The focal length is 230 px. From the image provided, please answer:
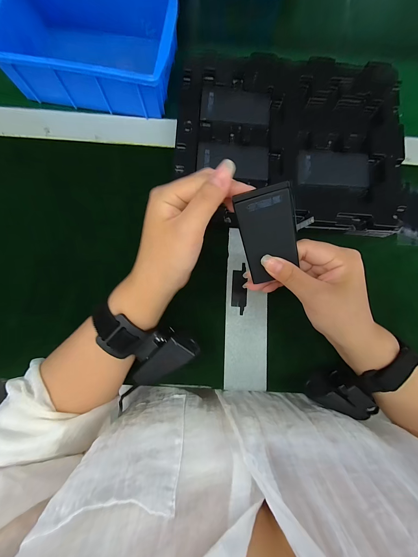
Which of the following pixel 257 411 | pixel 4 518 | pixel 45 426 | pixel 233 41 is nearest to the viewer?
pixel 4 518

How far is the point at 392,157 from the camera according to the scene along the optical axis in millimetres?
282

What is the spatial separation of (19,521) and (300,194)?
0.378 m

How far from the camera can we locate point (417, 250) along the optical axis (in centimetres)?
29.8

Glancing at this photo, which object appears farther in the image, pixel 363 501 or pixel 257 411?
pixel 257 411

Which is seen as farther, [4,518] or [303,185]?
[303,185]

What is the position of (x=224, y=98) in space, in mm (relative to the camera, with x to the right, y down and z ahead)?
(20, -231, 297)

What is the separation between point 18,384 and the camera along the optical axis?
0.206 metres

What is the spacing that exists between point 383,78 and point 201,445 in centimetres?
46.5

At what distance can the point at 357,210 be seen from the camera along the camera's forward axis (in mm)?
276

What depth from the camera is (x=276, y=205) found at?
18.5 cm

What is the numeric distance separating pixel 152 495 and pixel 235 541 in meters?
0.059

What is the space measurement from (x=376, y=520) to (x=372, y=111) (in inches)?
15.95

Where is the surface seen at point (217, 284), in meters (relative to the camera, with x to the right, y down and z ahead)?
(0.010, 0.007, 0.286)

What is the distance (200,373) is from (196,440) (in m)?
0.075

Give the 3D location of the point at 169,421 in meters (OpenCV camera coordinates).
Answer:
(-0.036, 0.133, 0.215)

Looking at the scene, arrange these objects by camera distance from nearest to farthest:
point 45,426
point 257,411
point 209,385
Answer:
point 45,426 < point 257,411 < point 209,385

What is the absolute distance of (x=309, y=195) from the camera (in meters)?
0.281

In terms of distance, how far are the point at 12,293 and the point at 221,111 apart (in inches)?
13.55

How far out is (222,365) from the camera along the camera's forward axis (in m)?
0.277

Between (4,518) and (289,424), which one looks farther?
(289,424)

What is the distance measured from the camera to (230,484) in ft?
0.582

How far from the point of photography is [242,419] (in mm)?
220
